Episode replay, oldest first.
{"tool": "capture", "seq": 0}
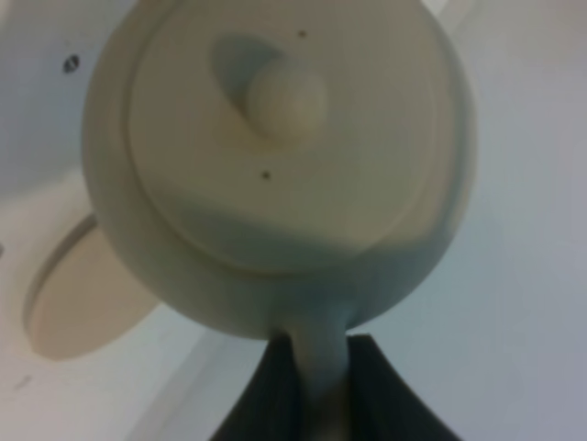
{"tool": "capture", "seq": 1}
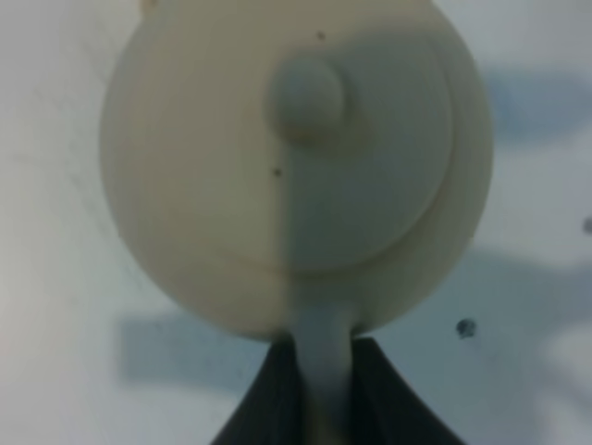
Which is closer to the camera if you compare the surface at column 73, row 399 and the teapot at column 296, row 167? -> The teapot at column 296, row 167 is closer.
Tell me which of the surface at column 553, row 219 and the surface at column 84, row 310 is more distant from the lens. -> I'd go with the surface at column 553, row 219.
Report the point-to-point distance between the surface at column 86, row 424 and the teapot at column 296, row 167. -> I get 11.4 centimeters.
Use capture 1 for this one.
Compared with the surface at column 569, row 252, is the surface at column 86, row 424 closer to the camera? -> Yep.
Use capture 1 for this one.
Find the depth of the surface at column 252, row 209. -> The surface at column 252, row 209 sits about 15.4 centimeters away.
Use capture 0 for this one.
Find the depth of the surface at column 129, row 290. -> I'd say 31.2 centimeters.
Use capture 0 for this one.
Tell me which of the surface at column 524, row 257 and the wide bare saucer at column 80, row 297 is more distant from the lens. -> The more distant is the surface at column 524, row 257.
